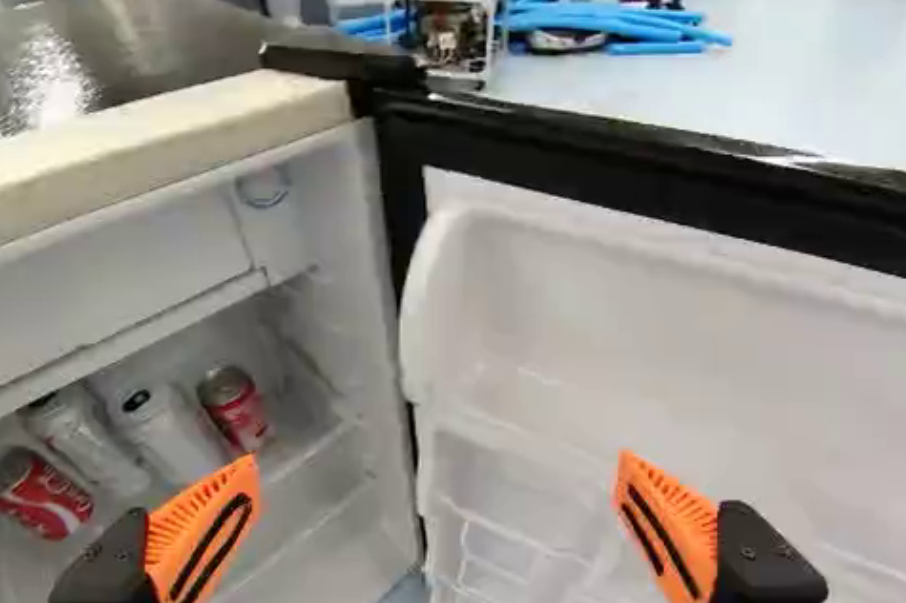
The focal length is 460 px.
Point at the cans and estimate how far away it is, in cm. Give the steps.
Location: (35, 489)
Endpoints: (19, 524), (51, 465)
Size in the image = √((51 − 19)² + (524 − 465)²) = 67 px
Physical size ≈ 6.1 cm
Distance = focal length × physical size / size in the image = 460 × 6.1 / 67 = 41.9 cm
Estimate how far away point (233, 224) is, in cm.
32.8
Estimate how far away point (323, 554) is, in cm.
82.5
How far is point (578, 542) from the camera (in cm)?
36.5
